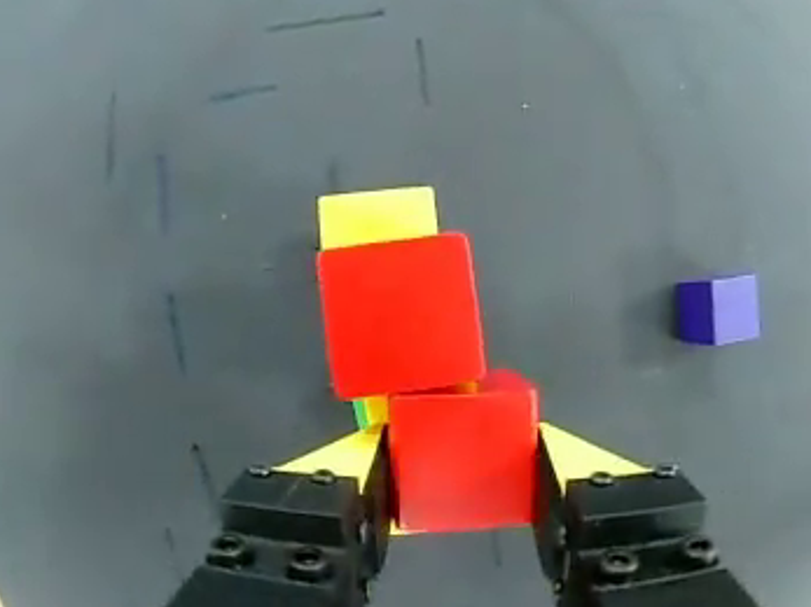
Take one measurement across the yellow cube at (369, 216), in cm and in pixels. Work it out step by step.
Actual size ≈ 3.0 cm
Endpoints: (319, 224), (434, 207)
Size in pixels = √((434 − 319)² + (224 − 207)²) = 116 px
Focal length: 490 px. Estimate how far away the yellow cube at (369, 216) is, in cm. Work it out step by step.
Distance = focal length × actual size / size in pixels = 490 × 3.0 / 116 = 12.7 cm
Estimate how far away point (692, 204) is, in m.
0.235
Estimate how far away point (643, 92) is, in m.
0.239
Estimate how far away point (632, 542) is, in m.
0.064
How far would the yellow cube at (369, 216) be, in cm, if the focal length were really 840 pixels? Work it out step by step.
Distance = focal length × actual size / size in pixels = 840 × 3.0 / 116 = 21.7 cm
